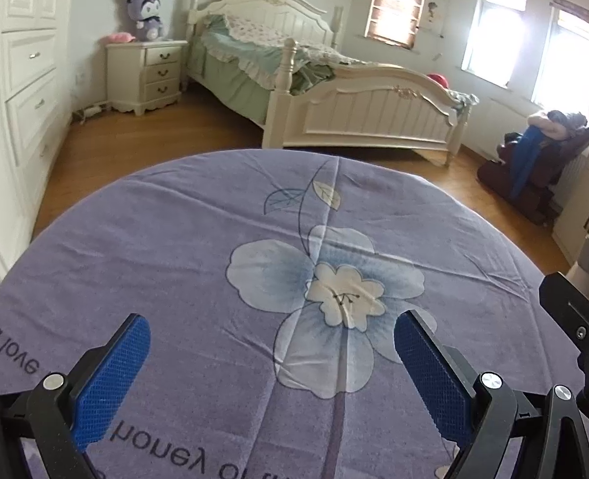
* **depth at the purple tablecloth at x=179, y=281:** 191 mm
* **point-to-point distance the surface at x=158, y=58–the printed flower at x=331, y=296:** 2572 mm
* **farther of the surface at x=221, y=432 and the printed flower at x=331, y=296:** the printed flower at x=331, y=296
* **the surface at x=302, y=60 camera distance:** 1321 mm
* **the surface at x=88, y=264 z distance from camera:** 179 mm
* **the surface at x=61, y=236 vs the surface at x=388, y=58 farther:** the surface at x=388, y=58
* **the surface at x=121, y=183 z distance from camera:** 254 mm
